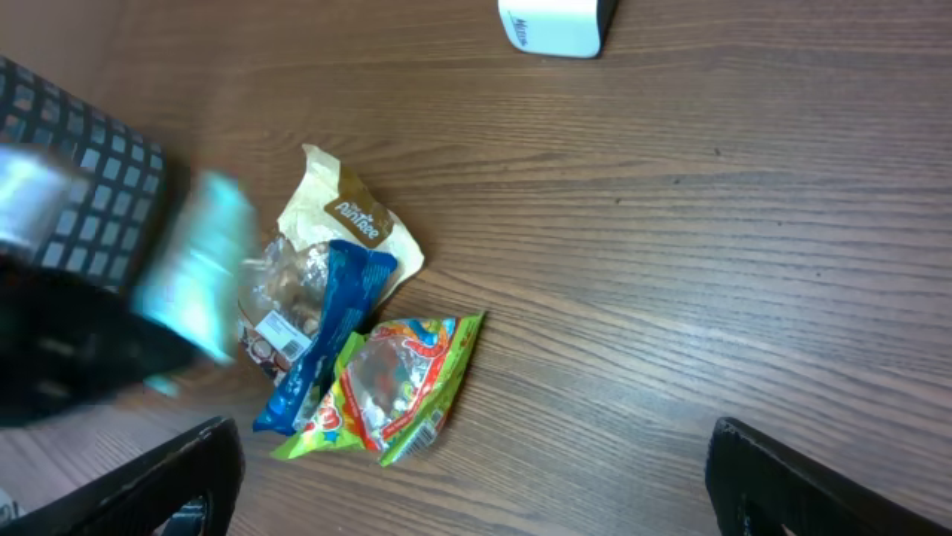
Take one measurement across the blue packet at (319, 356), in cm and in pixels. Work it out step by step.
True span ~ 18.7 cm
Opposite edges: (287, 434), (365, 249)
Span in pixels = sqrt((365 - 287)**2 + (434 - 249)**2) = 201 px
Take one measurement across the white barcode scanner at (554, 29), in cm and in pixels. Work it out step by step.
True span ~ 8.9 cm
Opposite edges: (506, 29), (607, 29)
Span in pixels = 607 - 506 = 101 px
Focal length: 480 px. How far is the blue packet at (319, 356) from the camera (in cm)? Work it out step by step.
Depth = focal length * true span / span in pixels = 480 * 18.7 / 201 = 44.7 cm
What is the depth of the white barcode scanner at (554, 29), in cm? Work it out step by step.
Depth = focal length * true span / span in pixels = 480 * 8.9 / 101 = 42.3 cm
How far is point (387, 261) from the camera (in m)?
0.46
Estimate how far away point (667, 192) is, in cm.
37.1
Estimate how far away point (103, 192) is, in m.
0.53
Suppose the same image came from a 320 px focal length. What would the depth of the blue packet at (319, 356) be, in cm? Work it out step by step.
Depth = focal length * true span / span in pixels = 320 * 18.7 / 201 = 29.8 cm
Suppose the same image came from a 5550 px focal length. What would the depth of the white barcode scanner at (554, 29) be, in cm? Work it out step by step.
Depth = focal length * true span / span in pixels = 5550 * 8.9 / 101 = 489.1 cm
